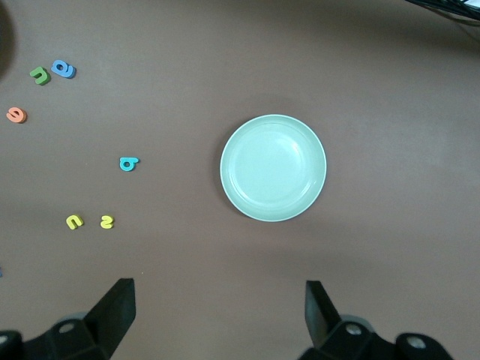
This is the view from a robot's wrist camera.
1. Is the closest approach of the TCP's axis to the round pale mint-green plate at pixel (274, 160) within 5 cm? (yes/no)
no
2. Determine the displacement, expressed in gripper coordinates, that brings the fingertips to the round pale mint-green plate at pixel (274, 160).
7.6 cm right, 5.3 cm up, 39.6 cm forward
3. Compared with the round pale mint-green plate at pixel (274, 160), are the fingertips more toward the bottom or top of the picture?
bottom
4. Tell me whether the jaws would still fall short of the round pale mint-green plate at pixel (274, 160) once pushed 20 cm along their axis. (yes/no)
yes
